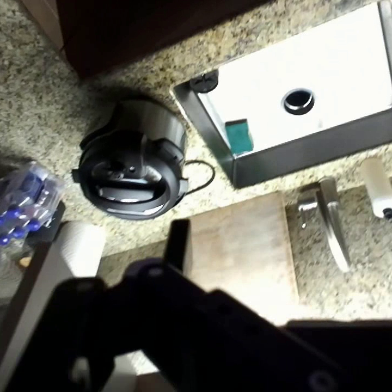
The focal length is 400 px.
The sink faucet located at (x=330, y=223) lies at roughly thirty-four inches from the camera.
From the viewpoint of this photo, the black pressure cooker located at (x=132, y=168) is thirty-three inches away.
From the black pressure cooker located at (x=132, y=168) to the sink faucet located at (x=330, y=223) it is eighteen inches.
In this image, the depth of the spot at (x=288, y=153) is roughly forty-eight inches.
